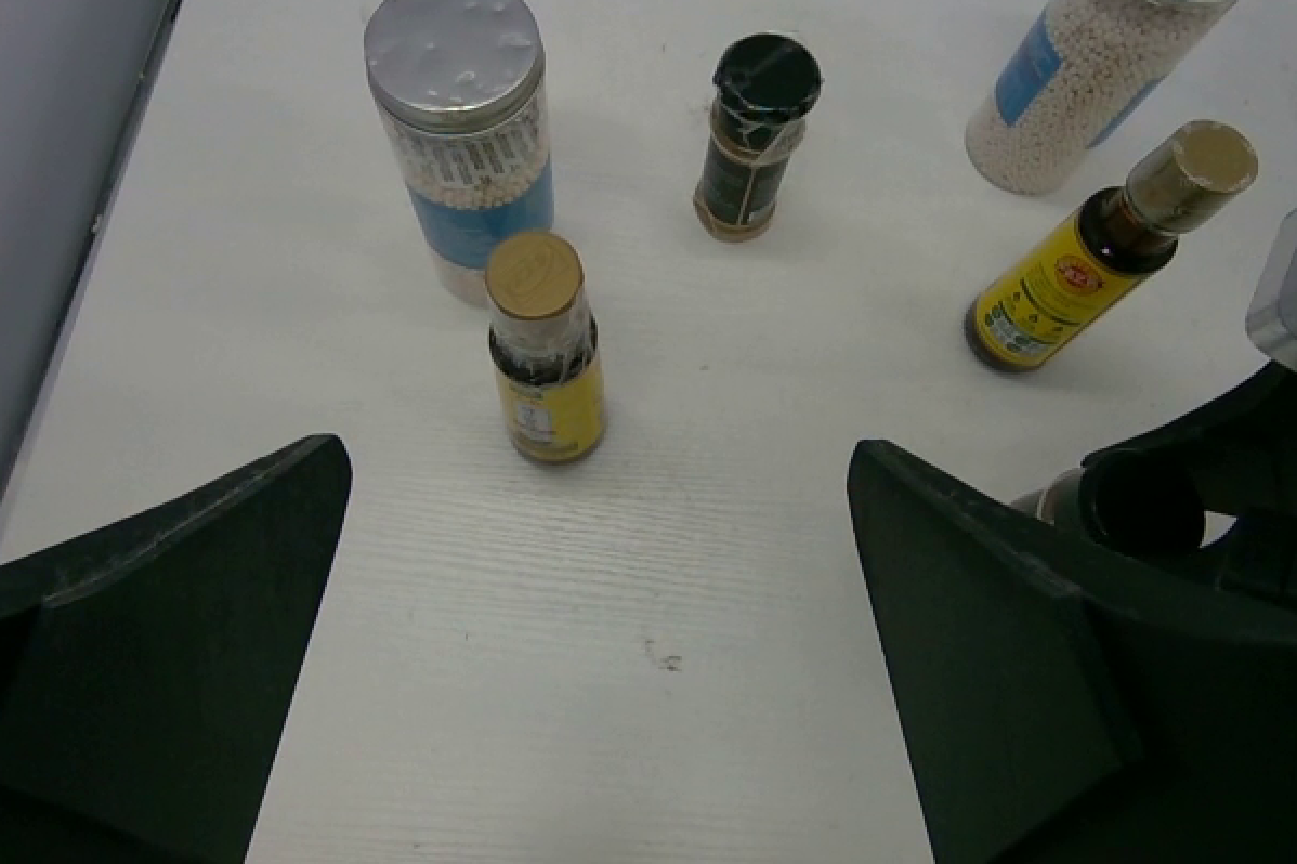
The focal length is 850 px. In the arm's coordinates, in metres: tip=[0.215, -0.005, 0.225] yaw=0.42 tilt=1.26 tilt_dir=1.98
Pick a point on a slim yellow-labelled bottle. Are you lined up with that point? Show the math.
Slim yellow-labelled bottle: pixel (1118, 237)
Where the gripper would land, going straight down: (594, 590)
Gap right in the image ≈ 0.181 m
Gap up in the image ≈ 0.110 m
Image right, in the arm's axes = (cos(yaw), sin(yaw)) = (cos(0.42), sin(0.42)) = (0.913, 0.408)
Image up, in the arm's axes = (-sin(yaw), cos(yaw)) = (-0.408, 0.913)
Move = gap right × image right + gap up × image up = 0.181 × (0.913, 0.408) + 0.110 × (-0.408, 0.913) = (0.120, 0.174) m
New position = tip + move = (0.215, -0.005) + (0.120, 0.174) = (0.335, 0.169) m
Length of the move = √(0.120² + 0.174²) = 0.211 m
Lined up (within 0.02 m)? 0.211 ≥ 0.02, so no
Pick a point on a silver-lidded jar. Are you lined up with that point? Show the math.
Silver-lidded jar: pixel (453, 42)
Where the gripper would land, going straight down: (594, 590)
Gap right in the image ≈ -0.048 m
Gap up in the image ≈ 0.152 m
Image right, in the arm's axes = (cos(yaw), sin(yaw)) = (cos(0.42), sin(0.42)) = (0.913, 0.408)
Image up, in the arm's axes = (-sin(yaw), cos(yaw)) = (-0.408, 0.913)
Move = gap right × image right + gap up × image up = -0.048 × (0.913, 0.408) + 0.152 × (-0.408, 0.913) = (-0.106, 0.119) m
New position = tip + move = (0.215, -0.005) + (-0.106, 0.119) = (0.109, 0.114) m
Length of the move = √((-0.106)² + 0.119²) = 0.159 m
Lined up (within 0.02 m)? 0.159 ≥ 0.02, so no
